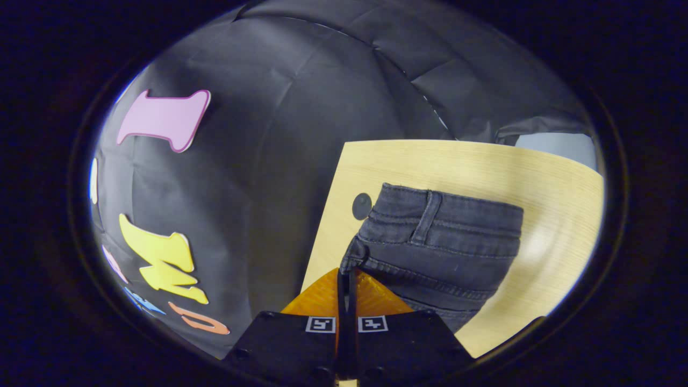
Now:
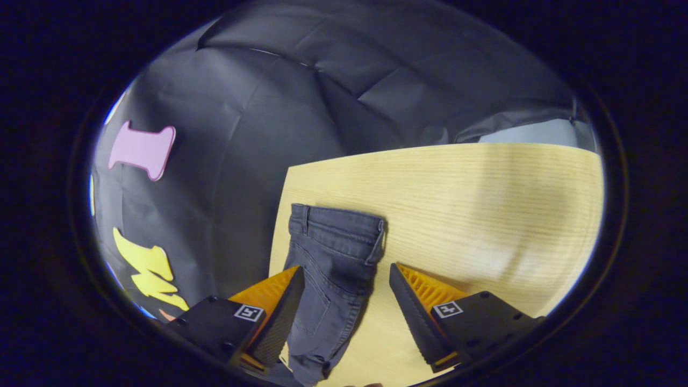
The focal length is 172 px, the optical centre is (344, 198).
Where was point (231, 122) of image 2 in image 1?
[281, 88]
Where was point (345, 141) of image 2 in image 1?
[401, 121]
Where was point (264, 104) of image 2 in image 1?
[320, 72]
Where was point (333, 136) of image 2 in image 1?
[393, 115]
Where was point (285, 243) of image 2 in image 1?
[348, 229]
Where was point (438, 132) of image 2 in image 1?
[482, 124]
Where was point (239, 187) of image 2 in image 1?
[288, 162]
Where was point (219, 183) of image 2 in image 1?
[263, 155]
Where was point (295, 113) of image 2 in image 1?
[355, 86]
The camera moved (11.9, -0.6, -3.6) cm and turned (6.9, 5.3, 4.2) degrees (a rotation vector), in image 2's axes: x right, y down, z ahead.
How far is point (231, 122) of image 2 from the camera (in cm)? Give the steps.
Same point in image 1: (281, 88)
Lens distortion: too large to triangulate
Depth by eye ≈ 37.9 cm
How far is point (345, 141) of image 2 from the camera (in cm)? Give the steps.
Same point in image 1: (401, 121)
Lens distortion: too large to triangulate
Depth by eye ≈ 57.4 cm
